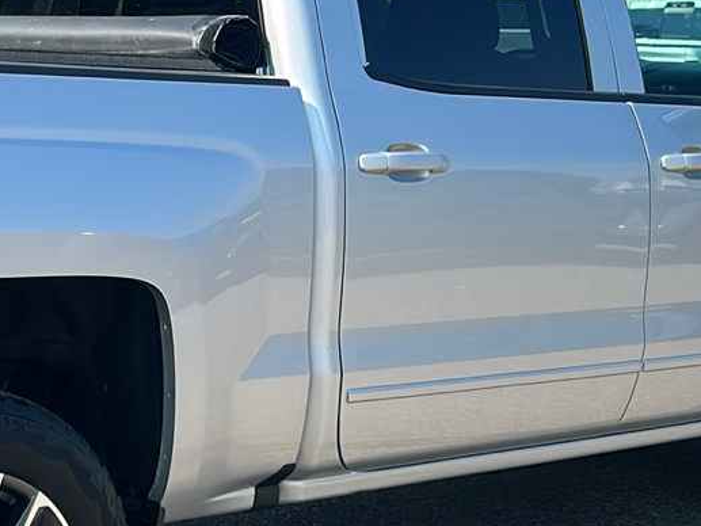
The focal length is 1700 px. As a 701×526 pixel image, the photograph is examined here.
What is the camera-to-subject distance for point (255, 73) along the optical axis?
3649 millimetres

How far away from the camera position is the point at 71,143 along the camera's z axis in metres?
3.17

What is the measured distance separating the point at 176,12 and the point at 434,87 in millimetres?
627

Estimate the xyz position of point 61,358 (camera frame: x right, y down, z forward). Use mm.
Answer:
(-618, 205, 3617)

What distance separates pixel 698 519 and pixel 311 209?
2571mm

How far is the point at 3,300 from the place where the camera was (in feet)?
11.2

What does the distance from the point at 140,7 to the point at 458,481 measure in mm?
2412

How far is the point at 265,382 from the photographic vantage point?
3580 millimetres

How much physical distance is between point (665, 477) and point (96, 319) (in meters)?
3.20

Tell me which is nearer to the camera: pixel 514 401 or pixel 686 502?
pixel 514 401

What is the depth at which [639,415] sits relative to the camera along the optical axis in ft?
15.0

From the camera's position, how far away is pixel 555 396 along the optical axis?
4.27 m

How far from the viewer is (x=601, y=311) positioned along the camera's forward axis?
430 centimetres

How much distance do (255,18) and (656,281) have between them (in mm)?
1302

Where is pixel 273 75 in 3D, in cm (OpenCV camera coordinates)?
(-17, -40, 369)

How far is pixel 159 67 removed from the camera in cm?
348

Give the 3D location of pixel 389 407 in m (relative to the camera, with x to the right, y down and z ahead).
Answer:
(0.08, 0.32, 3.86)

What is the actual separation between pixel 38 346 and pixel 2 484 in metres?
0.55

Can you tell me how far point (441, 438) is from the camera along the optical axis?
4.04 m

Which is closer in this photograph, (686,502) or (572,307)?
(572,307)
